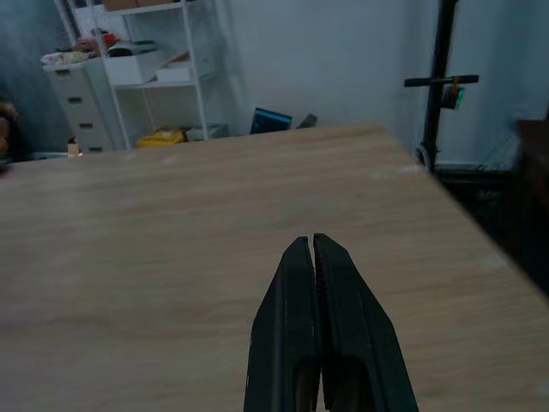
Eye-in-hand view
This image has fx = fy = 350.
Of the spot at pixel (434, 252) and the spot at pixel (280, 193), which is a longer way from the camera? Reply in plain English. In this photo, of the spot at pixel (434, 252) and the spot at pixel (280, 193), the more distant one is the spot at pixel (280, 193).
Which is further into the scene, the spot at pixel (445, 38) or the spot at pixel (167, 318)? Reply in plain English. From the camera's viewpoint, the farther of the spot at pixel (445, 38) and the spot at pixel (167, 318) is the spot at pixel (445, 38).
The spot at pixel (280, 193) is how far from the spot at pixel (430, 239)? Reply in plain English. The distance separating the spot at pixel (430, 239) and the spot at pixel (280, 193) is roughly 18.2 centimetres.
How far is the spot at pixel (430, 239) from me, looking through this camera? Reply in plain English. From the viewpoint of this photo, the spot at pixel (430, 239) is 32.1 centimetres away.
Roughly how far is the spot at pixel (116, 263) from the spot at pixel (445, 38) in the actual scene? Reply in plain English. Measured in 3D, the distance from the spot at pixel (116, 263) to the spot at pixel (445, 38) is 140.9 centimetres.
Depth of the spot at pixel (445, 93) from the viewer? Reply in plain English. The picture puts the spot at pixel (445, 93) at a depth of 131.4 centimetres.
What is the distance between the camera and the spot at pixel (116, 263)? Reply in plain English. The camera depth at the spot at pixel (116, 263) is 34.7 centimetres.
